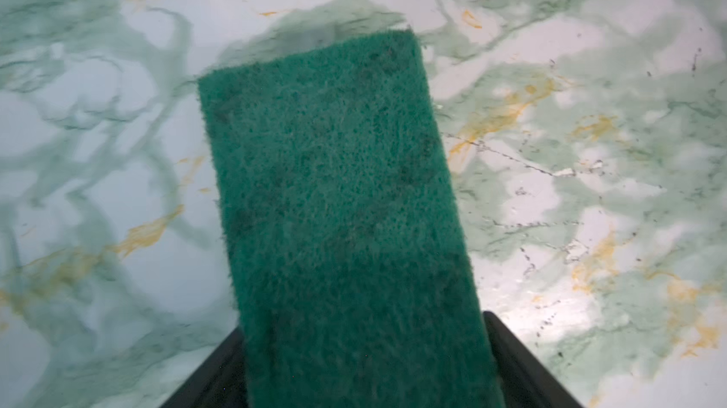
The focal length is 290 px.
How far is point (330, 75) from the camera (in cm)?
8.7
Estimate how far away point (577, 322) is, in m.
0.139
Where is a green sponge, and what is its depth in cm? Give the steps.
Pixel: (370, 357)
Opposite edges: (232, 275), (461, 230)
Apparent size = √((461 − 232)² + (275 − 230)²) = 233 px
True size ≈ 6.6 cm
Depth = focal length × true size / apparent size = 290 × 6.6 / 233 = 8.2 cm
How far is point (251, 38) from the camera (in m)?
0.149
